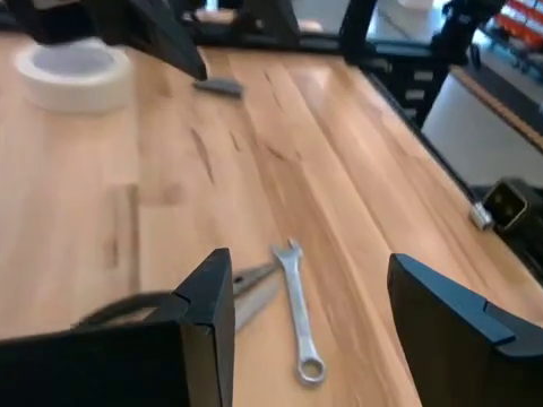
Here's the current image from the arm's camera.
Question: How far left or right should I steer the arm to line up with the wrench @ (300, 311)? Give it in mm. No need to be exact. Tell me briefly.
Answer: Should be 17 mm left.

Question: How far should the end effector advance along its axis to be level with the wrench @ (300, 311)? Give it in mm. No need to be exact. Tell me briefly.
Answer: 144 mm or so.

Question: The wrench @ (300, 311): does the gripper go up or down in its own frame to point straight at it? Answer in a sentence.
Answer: Move down.

